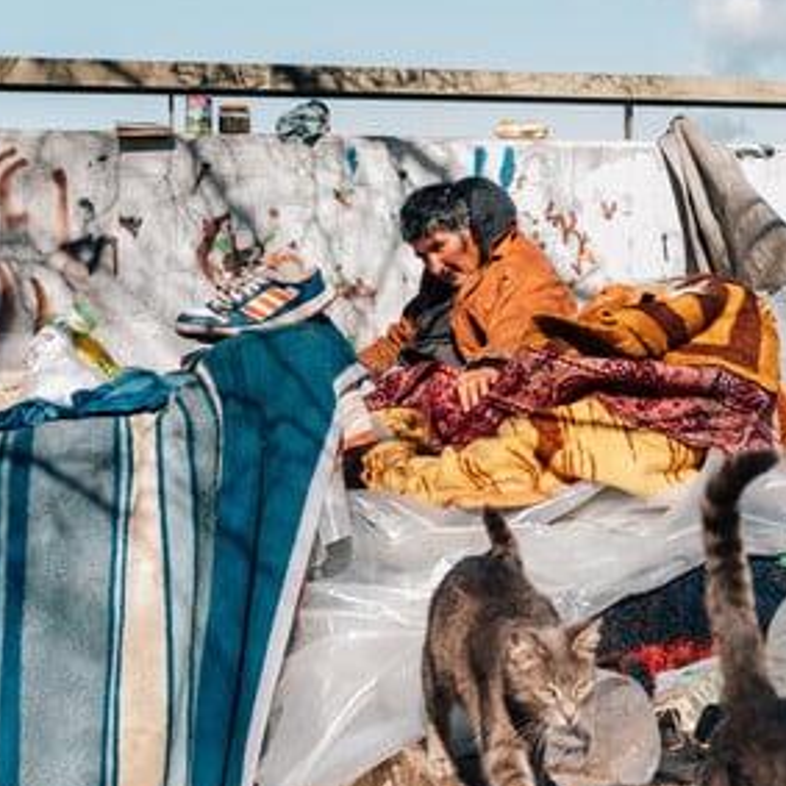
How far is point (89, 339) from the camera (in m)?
4.60
